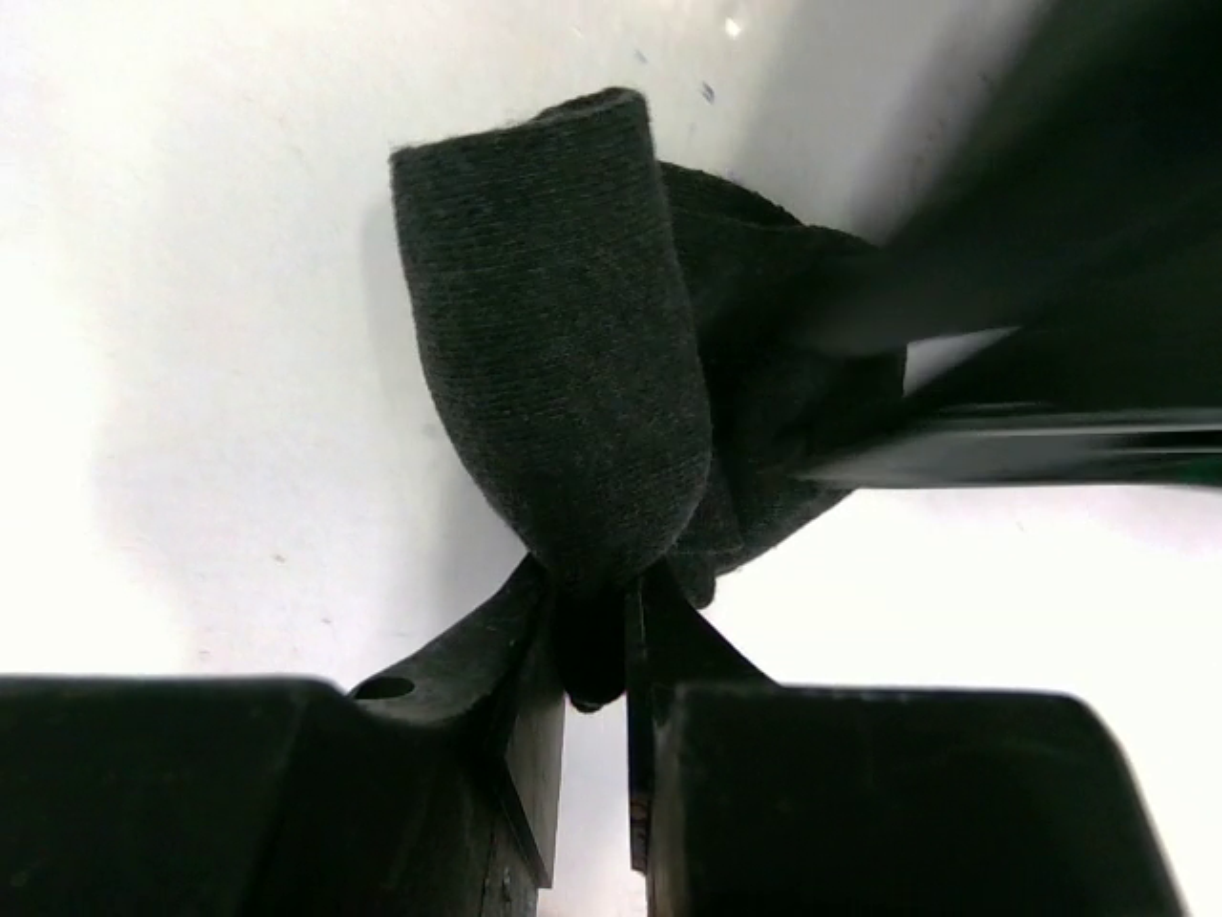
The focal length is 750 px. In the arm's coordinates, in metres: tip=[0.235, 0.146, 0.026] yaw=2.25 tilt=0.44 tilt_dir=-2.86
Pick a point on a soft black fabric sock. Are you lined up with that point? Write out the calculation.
Soft black fabric sock: pixel (604, 291)
Spot straight below the gripper: (587, 500)
Offset right in the picture ≈ -0.001 m
Offset up in the picture ≈ 0.058 m
Picture right, in the arm's axes = (cos(yaw), sin(yaw)) = (cos(2.25), sin(2.25)) = (-0.628, 0.778)
Picture up, in the arm's axes = (-sin(yaw), cos(yaw)) = (-0.778, -0.628)
Move = offset right · picture right + offset up · picture up = -0.001 · (-0.628, 0.778) + 0.058 · (-0.778, -0.628) = (-0.044, -0.037) m
Target = tip + move = (0.235, 0.146) + (-0.044, -0.037) = (0.191, 0.109) m
Distance to move = √((-0.044)² + (-0.037)²) = 0.057 m
Lined up (within 0.02 m)? 0.057 ≥ 0.02, so no
